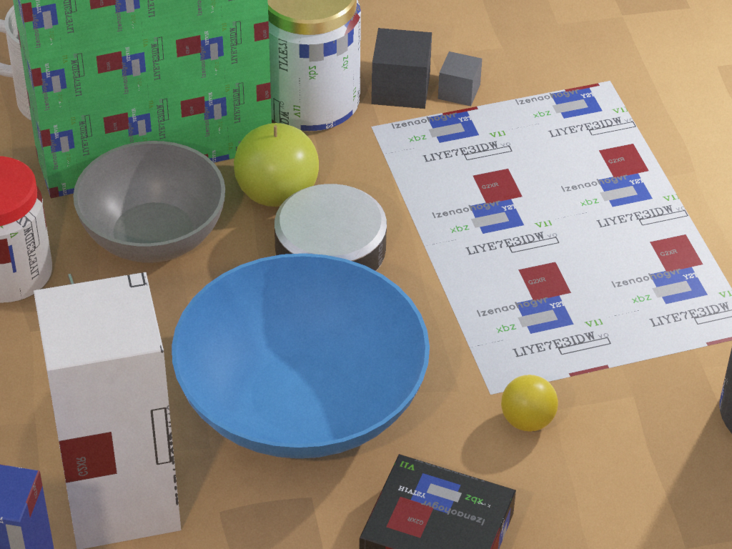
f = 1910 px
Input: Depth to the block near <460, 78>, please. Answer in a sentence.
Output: In this image, the depth of the block near <460, 78> is roughly 1.57 m.
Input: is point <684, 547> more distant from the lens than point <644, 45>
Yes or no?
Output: No.
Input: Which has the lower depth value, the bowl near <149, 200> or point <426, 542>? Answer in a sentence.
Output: For the bowl near <149, 200> versus point <426, 542>, closer to the camera is point <426, 542>.
